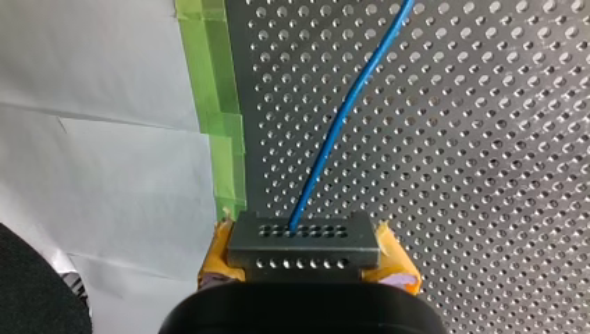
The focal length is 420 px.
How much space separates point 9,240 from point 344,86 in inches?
22.14

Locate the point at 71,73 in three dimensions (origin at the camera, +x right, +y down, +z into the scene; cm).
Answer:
(-25.3, -11.9, 47.3)

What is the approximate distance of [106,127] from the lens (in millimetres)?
496

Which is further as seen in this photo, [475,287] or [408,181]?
[475,287]

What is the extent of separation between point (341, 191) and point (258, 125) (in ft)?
0.377

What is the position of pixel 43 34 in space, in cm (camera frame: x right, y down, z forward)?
(-27.5, -15.7, 45.6)

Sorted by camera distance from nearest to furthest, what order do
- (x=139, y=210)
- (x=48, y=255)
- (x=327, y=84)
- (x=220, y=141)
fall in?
(x=327, y=84) < (x=220, y=141) < (x=139, y=210) < (x=48, y=255)

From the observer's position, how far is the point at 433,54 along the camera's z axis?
0.369 m

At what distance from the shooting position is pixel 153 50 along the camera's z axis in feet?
1.413

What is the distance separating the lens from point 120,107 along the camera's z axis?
478 mm

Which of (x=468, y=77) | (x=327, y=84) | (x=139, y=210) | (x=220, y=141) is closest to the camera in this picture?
(x=468, y=77)

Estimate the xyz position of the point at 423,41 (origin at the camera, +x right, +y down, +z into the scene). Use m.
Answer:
(0.110, -0.120, 0.366)

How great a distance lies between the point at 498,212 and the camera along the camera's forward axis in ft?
1.399

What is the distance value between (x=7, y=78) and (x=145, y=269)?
0.997ft

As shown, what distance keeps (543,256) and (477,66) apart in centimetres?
21.8

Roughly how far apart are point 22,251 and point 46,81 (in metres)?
0.299

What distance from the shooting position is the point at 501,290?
472 mm

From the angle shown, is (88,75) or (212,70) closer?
(212,70)

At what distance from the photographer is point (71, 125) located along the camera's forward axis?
50.8cm

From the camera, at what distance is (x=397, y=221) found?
46.0cm

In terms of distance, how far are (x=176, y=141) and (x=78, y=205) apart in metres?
0.211

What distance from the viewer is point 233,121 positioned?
17.62 inches

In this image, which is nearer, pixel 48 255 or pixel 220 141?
pixel 220 141
